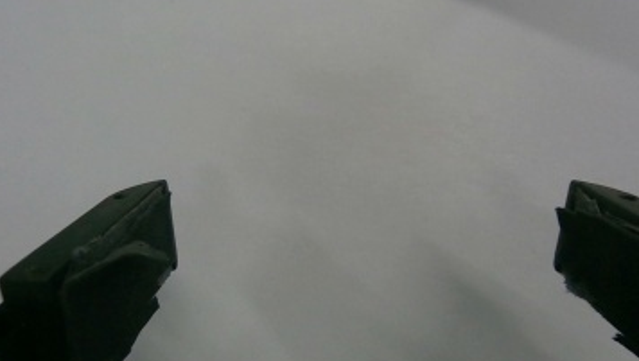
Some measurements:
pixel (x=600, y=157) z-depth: 14.2 cm
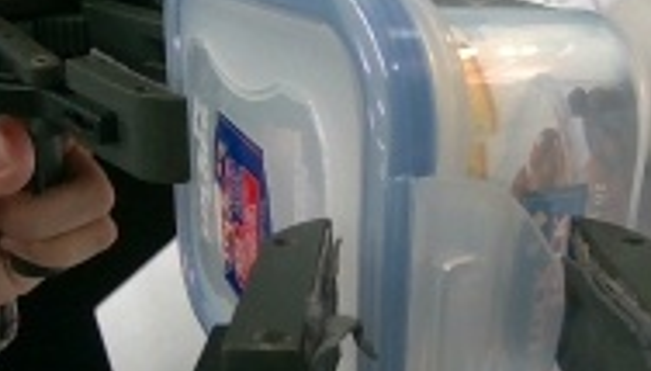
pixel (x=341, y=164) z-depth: 10.5 cm
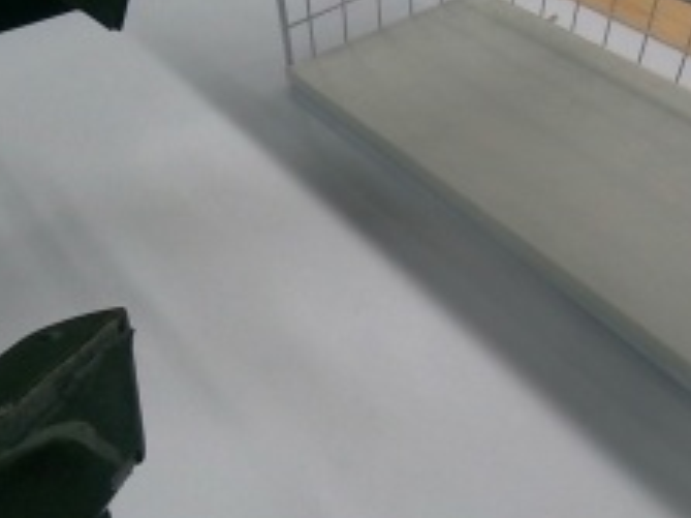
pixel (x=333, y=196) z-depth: 33.6 cm
